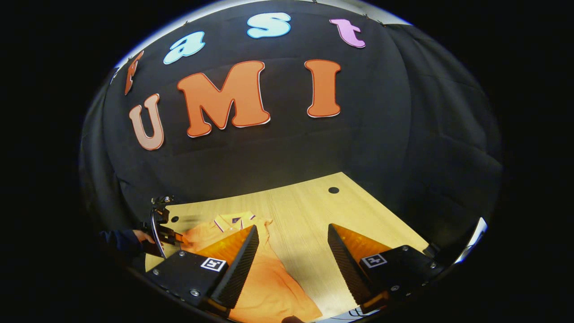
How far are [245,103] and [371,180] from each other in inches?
32.41

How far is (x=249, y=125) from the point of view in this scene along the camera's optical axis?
545 mm

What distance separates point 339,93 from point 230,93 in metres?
0.466

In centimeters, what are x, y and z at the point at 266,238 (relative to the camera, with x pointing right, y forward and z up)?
(-7.2, 43.6, -28.5)

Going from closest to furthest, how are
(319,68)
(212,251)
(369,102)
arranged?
1. (212,251)
2. (319,68)
3. (369,102)

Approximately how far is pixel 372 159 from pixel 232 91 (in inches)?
31.62

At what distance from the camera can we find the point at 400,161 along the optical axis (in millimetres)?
595

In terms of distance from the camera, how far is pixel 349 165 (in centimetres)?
80.7

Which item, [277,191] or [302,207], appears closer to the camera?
[302,207]

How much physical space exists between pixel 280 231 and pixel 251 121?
0.488 m

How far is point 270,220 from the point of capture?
525 mm

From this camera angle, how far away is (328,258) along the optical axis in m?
0.342

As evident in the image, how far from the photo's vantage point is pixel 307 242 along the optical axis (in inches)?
16.35

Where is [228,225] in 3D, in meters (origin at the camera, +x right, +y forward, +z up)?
(-0.238, 0.502, -0.277)

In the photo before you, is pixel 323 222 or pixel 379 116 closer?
pixel 323 222

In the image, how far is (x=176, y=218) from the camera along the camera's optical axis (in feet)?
1.769

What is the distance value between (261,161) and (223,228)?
0.373 meters

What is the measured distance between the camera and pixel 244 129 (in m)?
0.550

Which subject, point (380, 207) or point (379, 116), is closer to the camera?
point (380, 207)

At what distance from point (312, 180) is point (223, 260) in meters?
0.740

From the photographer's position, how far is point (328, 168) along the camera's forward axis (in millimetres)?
774

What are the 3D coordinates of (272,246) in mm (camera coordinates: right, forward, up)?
(-50, 413, -306)

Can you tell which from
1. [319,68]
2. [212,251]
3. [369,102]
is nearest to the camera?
[212,251]
